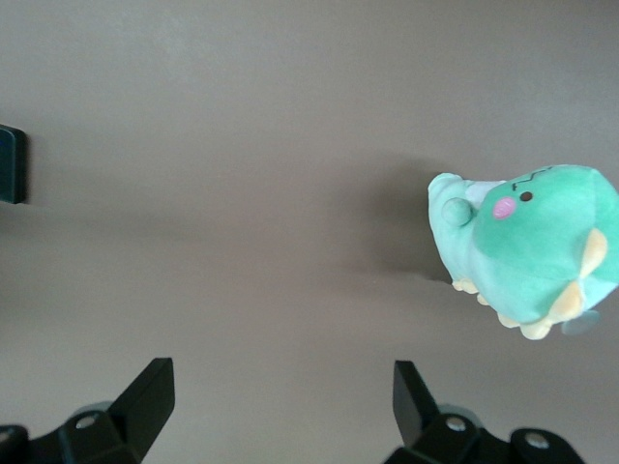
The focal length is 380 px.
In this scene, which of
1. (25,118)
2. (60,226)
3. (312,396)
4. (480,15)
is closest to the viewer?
(480,15)

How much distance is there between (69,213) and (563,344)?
24.73 inches

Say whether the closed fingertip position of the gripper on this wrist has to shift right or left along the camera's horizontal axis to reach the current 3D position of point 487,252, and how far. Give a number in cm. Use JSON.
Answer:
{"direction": "right", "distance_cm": 14.5}

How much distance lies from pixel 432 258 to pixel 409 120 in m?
0.161

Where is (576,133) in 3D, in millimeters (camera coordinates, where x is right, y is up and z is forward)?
(282, 106, 395)

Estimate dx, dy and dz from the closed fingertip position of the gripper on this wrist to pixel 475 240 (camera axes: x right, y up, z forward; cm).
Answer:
(14.2, 5.4, 13.7)

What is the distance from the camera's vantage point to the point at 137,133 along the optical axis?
41.2 centimetres

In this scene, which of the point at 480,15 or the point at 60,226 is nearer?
the point at 480,15

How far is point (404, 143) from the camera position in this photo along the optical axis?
0.405 metres

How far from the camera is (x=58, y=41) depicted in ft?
1.270

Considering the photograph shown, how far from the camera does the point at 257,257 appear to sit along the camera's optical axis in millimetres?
449

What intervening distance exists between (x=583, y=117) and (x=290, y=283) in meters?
0.368

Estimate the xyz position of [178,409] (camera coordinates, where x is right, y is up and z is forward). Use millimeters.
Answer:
(-186, -245, 517)

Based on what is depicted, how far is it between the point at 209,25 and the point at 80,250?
0.304 m

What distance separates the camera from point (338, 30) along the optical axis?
375 millimetres

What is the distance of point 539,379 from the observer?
1.581 feet

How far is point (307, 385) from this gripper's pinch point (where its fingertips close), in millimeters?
364

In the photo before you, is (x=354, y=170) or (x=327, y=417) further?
(x=327, y=417)

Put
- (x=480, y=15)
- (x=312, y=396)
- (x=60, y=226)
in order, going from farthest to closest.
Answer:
(x=312, y=396) → (x=60, y=226) → (x=480, y=15)

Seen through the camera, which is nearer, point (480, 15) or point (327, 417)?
point (480, 15)

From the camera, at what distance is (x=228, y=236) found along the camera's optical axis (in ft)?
1.452

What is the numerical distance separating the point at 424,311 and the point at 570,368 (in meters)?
0.208

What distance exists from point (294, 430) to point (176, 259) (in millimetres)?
290

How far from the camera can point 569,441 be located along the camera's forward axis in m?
0.504

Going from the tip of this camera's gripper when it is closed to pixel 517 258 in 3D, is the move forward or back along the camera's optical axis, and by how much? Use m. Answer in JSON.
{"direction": "forward", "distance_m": 0.102}

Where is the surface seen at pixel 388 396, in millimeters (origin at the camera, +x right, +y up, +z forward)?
(102, -219, 499)

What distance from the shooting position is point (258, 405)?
0.511 m
